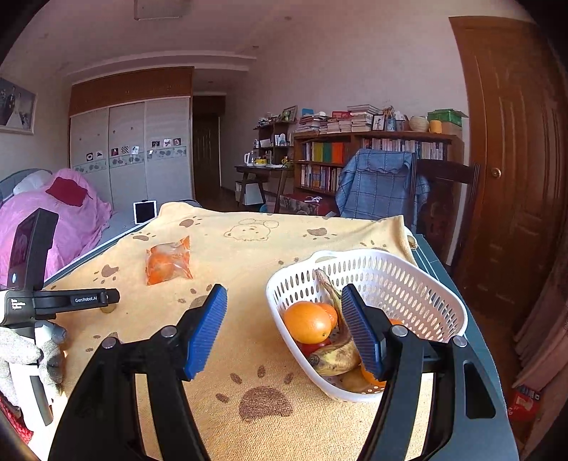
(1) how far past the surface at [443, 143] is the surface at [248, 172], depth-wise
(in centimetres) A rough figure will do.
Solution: 173 centimetres
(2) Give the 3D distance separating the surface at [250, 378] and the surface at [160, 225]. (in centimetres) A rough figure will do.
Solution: 51 centimetres
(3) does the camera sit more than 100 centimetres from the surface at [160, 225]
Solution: No
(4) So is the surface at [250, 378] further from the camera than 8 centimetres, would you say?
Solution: Yes
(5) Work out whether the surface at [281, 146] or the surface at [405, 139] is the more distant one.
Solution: The surface at [281, 146]
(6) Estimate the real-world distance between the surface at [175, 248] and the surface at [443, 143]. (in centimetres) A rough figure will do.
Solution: 143 centimetres
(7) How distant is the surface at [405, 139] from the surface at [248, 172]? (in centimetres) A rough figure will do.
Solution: 196 centimetres
